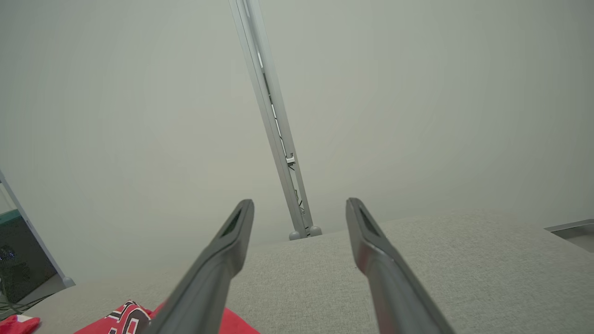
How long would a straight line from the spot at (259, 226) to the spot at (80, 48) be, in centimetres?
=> The distance of the spot at (259, 226) from the spot at (80, 48) is about 73.1 cm.
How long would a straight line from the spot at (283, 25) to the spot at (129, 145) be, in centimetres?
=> The distance of the spot at (283, 25) from the spot at (129, 145) is about 57.0 cm.
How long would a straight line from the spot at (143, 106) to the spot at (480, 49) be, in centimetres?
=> The distance of the spot at (143, 106) from the spot at (480, 49) is about 93.1 cm.
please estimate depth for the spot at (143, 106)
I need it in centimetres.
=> From the lens, the spot at (143, 106) is about 65.8 cm away.
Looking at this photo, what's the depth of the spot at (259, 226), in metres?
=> Along the camera's viewing axis, the spot at (259, 226) is 0.734 m out.
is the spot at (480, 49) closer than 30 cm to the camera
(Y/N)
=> N
